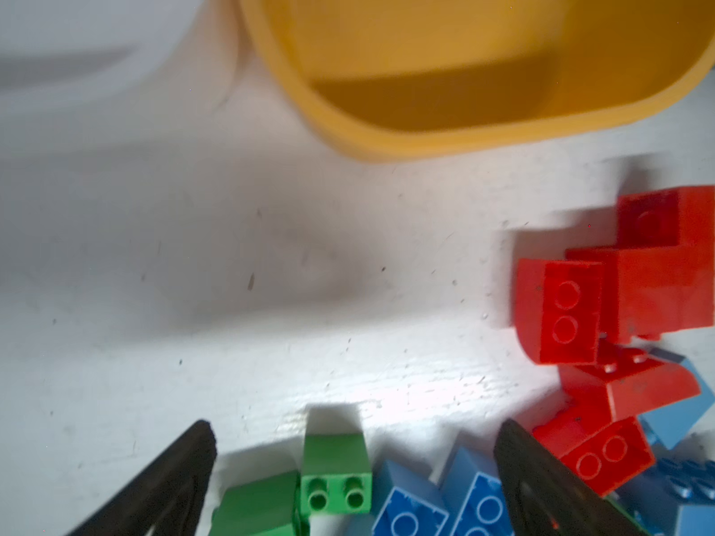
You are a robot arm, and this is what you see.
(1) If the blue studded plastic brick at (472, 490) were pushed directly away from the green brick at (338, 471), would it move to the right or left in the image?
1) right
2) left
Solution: 1
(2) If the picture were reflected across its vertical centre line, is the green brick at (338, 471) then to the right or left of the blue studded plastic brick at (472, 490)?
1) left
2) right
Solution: 2
